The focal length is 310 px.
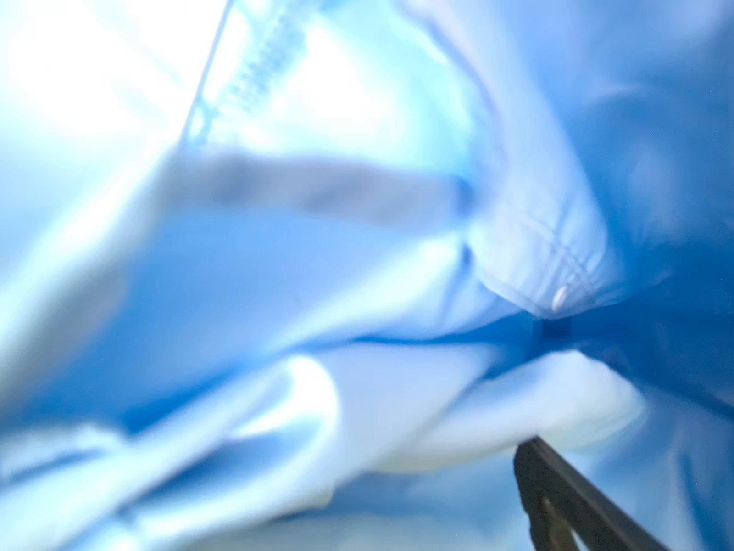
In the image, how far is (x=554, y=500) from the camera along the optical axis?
3.00 inches

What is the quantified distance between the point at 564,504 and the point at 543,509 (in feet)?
0.04

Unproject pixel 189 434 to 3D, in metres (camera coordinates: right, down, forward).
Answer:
(-0.045, 0.037, 0.077)

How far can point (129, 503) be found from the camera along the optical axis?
6.6cm

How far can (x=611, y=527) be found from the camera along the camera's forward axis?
0.201ft

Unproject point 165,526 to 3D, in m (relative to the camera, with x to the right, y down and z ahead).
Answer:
(-0.046, 0.054, 0.071)

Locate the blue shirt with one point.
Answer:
[301, 286]

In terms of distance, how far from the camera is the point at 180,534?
0.07 meters

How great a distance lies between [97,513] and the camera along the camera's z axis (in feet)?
0.22

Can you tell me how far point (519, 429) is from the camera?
0.336 ft

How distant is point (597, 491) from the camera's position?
0.07m

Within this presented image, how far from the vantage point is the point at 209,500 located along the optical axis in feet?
0.25
